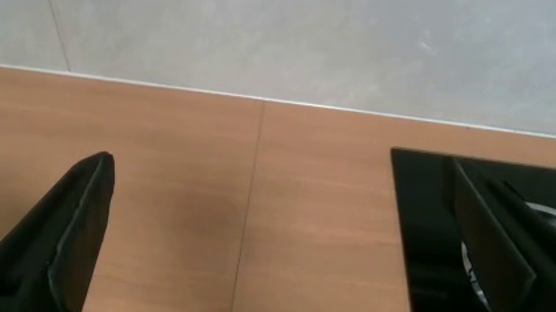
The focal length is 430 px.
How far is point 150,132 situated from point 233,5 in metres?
0.214

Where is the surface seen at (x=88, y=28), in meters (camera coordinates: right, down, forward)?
(-0.277, -0.187, 0.620)

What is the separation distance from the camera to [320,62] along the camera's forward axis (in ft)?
2.105

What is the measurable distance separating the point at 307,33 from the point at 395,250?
0.313m

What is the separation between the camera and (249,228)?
1.751ft

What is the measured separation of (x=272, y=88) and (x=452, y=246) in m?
0.342

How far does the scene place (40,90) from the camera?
2.187ft

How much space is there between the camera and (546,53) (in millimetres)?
616

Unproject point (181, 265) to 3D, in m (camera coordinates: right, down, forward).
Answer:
(-0.113, 0.127, 0.487)

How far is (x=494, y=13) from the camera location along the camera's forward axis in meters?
0.576

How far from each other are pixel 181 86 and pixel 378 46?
30.3 cm

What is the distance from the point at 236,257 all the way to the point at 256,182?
12.1cm

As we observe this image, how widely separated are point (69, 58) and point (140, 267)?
37.8cm

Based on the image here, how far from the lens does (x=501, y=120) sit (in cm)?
70.5

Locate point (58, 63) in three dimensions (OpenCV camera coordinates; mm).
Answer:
(-352, -148, 673)

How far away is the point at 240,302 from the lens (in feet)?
1.526

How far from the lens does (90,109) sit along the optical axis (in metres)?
0.650

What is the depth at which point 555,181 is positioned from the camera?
0.644 m
